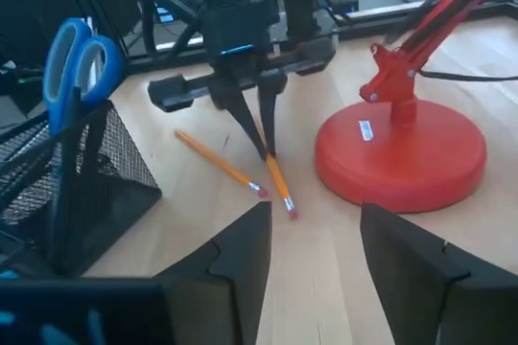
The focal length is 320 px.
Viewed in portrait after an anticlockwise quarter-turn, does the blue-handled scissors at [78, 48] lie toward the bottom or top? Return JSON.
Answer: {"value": "bottom"}
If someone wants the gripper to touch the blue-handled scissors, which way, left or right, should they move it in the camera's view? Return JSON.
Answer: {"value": "left"}
